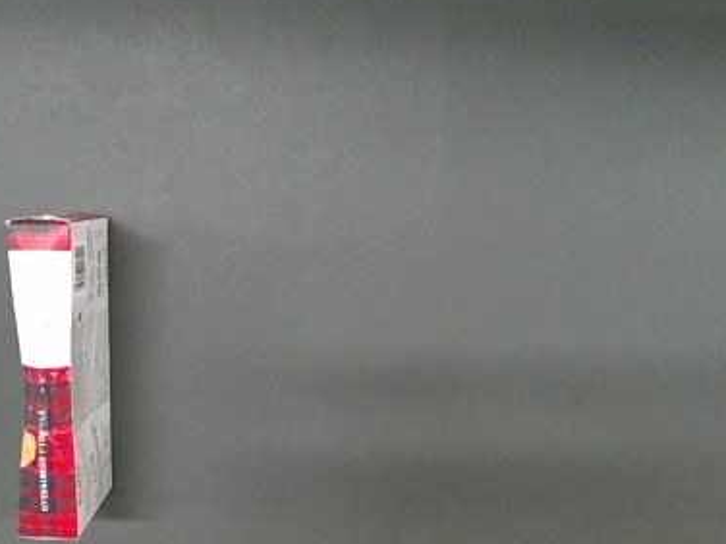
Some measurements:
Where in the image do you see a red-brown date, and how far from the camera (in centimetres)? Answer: no red-brown date visible
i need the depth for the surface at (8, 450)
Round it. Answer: 53 cm
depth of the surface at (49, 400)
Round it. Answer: 43 cm
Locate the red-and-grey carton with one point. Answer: (60, 377)
